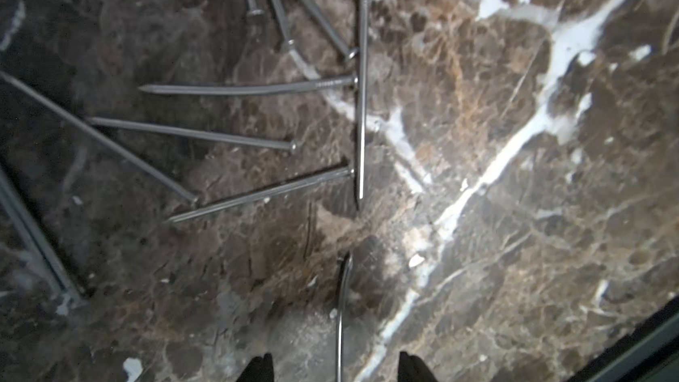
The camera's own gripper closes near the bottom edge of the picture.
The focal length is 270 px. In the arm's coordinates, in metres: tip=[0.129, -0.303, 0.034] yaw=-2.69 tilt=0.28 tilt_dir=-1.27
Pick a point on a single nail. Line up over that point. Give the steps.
Single nail: pixel (339, 347)
Spot straight below the gripper: (334, 329)
Error right in the picture ≈ 0.003 m
Error up in the picture ≈ -0.008 m
Picture right, in the arm's axes = (cos(yaw), sin(yaw)) = (cos(-2.69), sin(-2.69)) = (-0.900, -0.436)
Picture up, in the arm's axes = (-sin(yaw), cos(yaw)) = (0.436, -0.900)
Move = error right · picture right + error up · picture up = 0.003 · (-0.900, -0.436) + (-0.008) · (0.436, -0.900) = (-0.006, 0.006) m
New position = tip + move = (0.129, -0.303) + (-0.006, 0.006) = (0.123, -0.297) m
Distance to move = √((-0.006)² + 0.006²) = 0.008 m
Lined up to begin with (within 0.02 m)? 0.008 < 0.02, so yes
